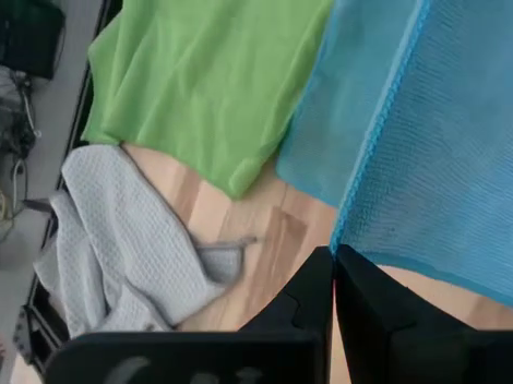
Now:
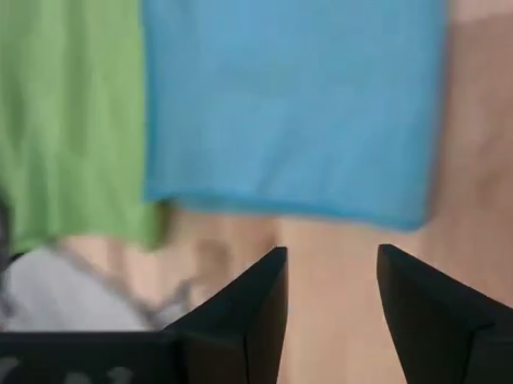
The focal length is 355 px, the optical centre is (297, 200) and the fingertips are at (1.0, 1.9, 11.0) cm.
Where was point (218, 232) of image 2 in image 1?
[303, 211]
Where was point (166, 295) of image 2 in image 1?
[223, 240]
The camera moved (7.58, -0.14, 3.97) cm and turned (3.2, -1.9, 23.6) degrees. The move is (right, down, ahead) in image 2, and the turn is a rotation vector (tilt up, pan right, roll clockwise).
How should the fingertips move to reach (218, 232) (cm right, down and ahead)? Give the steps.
Same point in image 1: (303, 211)
Lens distortion: small
Corrected for the turn = (303, 211) rotated by (-3.2, 1.9, -23.6) degrees = (322, 225)
Shift in x = 322 - 218 = 104 px
Pixels from centre = 322 - 297 = 25 px
Depth = (focal length × move right - pixels from centre × move ahead) / shift = (355 × 7.58 - 25 × 3.97) / 104 = (2690.9 - 99.25) / 104 = 2591.65 / 104 = 24.9 cm
Right of the camera = (x - centre x) × depth / focal length = (218 - 297) × 24.9 / 355 = -5.5 cm
Down from the camera = (y - centre y) × depth / focal length = (232 - 200) × 24.9 / 355 = 2.2 cm
Offset = (right, down, depth) - fingertips = (-5.5, 2.2, 24.9) - (1.0, 1.9, 11.0) = (-6.5, 0.3, 13.9) cm
Between the fingers? no
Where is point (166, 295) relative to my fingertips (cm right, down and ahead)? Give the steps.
Same point in image 1: (223, 240)
Lens distortion: small
Corrected for the turn = (223, 240) rotated by (-3.2, 1.9, -23.6) degrees = (260, 284)
Shift in x = 260 - 166 = 94 px
Pixels from centre = 260 - 297 = -37 px
Depth = (focal length × move right - pixels from centre × move ahead) / shift = (355 × 7.58 - (-37) × 3.97) / 94 = (2690.9 - (-146.89)) / 94 = 2837.79 / 94 = 30.2 cm
Right of the camera ≈ -11.3 cm
Down from the camera ≈ 8.1 cm
Offset = (right, down, depth) - fingertips = (-11.3, 8.1, 30.2) - (1.0, 1.9, 11.0) = (-12.3, 6.2, 19.2) cm
Between the fingers? no
